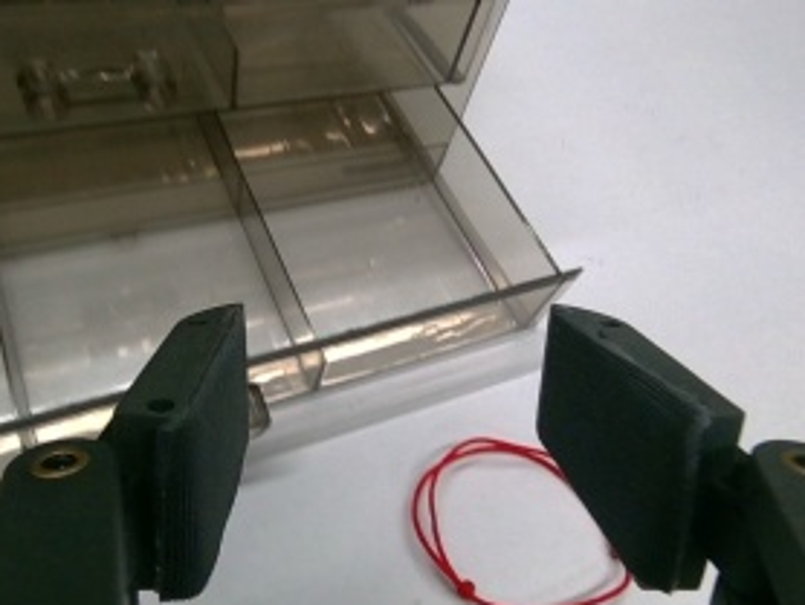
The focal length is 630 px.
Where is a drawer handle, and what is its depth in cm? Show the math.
Pixel: (62, 88)
Edges: (21, 91), (174, 79)
Size in the image = √((174 - 21)² + (91 - 79)²) = 153 px
Physical size ≈ 3.5 cm
Distance = focal length × physical size / size in the image = 630 × 3.5 / 153 = 14.4 cm
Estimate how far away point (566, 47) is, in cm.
30.0
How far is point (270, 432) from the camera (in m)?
0.168
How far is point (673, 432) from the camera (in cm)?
7.7
